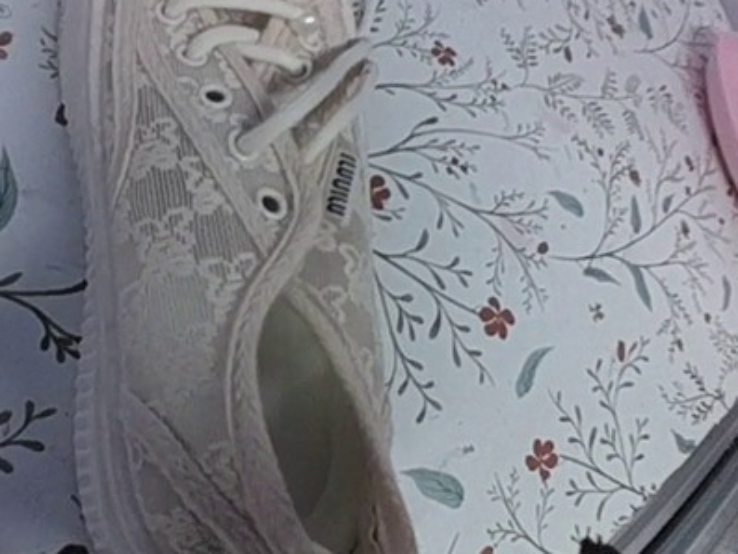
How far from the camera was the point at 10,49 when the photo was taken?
174 mm

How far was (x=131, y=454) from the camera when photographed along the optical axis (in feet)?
0.388

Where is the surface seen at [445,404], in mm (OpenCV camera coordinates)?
(29, 48, 234)

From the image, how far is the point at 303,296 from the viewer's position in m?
0.140

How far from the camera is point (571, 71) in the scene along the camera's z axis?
0.335m

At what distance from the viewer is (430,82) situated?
27.0 centimetres

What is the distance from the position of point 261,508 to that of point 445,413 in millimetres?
132

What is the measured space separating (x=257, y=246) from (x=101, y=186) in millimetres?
40

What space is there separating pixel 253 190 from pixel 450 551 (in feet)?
0.509

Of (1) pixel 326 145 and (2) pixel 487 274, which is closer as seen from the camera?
(1) pixel 326 145

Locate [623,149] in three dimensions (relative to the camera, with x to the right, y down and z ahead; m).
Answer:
(0.148, -0.073, 0.344)

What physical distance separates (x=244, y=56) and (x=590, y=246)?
208 mm

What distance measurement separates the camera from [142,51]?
14.6 cm

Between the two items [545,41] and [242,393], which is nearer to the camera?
[242,393]

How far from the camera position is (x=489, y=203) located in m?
0.271

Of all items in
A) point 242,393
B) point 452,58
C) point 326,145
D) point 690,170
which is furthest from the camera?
point 690,170

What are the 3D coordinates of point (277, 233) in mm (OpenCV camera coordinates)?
(-20, -10, 142)

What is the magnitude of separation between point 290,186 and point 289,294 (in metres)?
0.028

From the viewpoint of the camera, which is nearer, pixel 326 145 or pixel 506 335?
pixel 326 145

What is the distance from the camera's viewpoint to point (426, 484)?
0.221 m

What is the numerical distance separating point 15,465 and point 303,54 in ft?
0.465

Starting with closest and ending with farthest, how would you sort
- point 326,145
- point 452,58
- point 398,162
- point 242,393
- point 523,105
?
point 242,393
point 326,145
point 398,162
point 452,58
point 523,105

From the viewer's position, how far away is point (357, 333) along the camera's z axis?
0.489 ft
